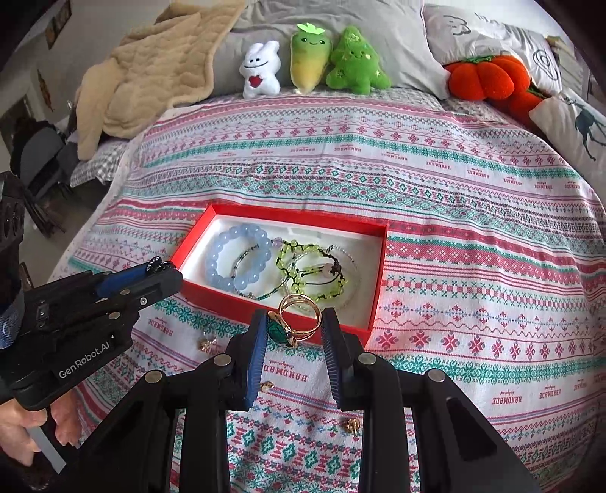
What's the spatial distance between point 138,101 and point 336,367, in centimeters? Roughly 106.7 cm.
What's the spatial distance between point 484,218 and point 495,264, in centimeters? Roughly 7.2 cm.
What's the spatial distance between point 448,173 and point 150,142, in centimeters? Roughly 70.9 cm.
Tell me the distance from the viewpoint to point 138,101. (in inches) Roughly 24.0 in.
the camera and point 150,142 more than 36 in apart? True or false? False.
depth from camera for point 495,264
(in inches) Roughly 7.2 in.
